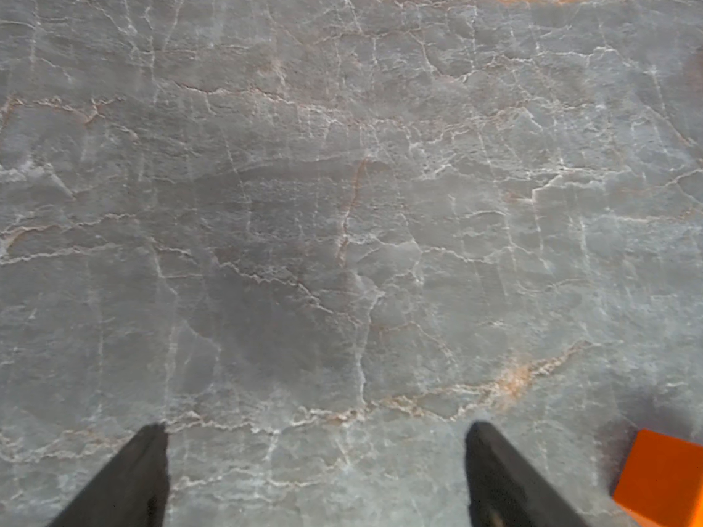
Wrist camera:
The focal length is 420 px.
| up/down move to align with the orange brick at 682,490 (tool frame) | down 5 centimetres |
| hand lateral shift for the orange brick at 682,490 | right 13 centimetres |
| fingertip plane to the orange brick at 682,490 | 2 centimetres |
